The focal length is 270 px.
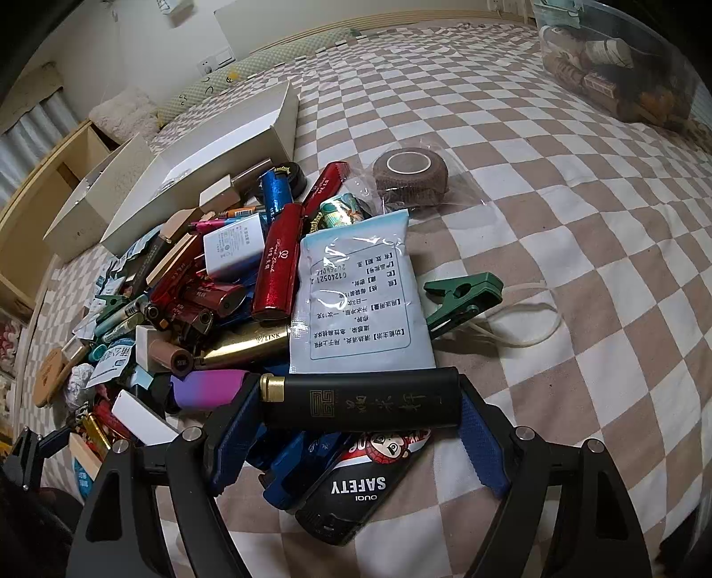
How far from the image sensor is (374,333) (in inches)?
4.48

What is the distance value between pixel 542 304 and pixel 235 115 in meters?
0.543

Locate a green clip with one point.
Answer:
(463, 295)

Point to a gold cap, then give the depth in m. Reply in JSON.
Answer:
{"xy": [273, 388], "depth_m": 0.102}

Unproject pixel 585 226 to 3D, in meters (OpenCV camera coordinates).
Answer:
(0.148, -0.052, 0.128)

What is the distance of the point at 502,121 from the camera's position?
209mm

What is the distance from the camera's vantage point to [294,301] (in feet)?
0.447

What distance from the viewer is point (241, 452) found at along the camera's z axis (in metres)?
0.077

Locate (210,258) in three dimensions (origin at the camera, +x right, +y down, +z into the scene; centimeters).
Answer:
(-10.1, -3.3, 16.6)

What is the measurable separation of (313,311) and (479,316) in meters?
0.080

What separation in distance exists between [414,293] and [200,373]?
0.121 m

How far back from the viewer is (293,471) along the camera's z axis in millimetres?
103

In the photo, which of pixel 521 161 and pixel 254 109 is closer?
pixel 521 161

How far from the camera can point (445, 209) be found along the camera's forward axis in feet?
0.542

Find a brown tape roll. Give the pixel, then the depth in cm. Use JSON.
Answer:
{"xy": [411, 171], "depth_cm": 15.6}

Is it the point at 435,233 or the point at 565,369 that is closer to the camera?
the point at 565,369

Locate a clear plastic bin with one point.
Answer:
(623, 66)

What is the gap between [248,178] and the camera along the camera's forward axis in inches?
9.16

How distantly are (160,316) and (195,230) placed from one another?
8.7cm

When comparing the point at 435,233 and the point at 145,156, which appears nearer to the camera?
the point at 435,233

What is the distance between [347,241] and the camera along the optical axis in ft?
0.456
